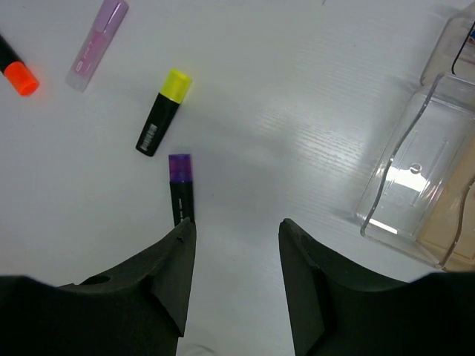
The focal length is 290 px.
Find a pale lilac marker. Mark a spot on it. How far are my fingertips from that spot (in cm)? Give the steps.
Where the fingertips would meet: at (237, 224), depth ~ 14.9 cm
Pale lilac marker: at (94, 46), depth ~ 33.4 cm
Ahead = object depth - fingertip depth = 33.4 - 14.9 = 18.5 cm
Right of the fingertips ~ -16.9 cm
Down from the fingertips ~ -17.8 cm
Straight-line distance = sqrt(ahead**2 + right**2 + down**2) = sqrt(18.5**2 + (-16.9)**2 + (-17.8)**2) = 30.7 cm
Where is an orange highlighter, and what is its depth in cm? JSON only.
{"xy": [13, 68], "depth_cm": 34.8}
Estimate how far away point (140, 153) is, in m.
0.359
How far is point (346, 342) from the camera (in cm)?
6.2
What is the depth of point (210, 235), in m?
0.363
